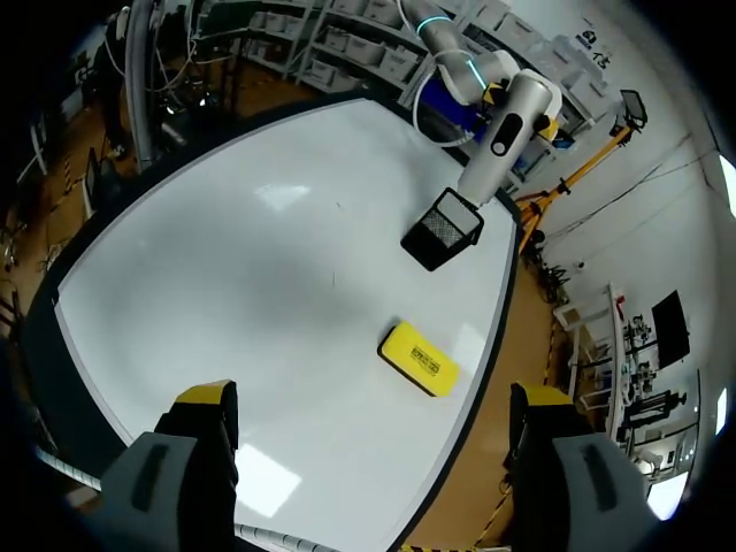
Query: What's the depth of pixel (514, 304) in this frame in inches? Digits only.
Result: 68.7
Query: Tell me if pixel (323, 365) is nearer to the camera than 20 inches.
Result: Yes.
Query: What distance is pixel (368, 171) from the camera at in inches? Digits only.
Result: 16.7
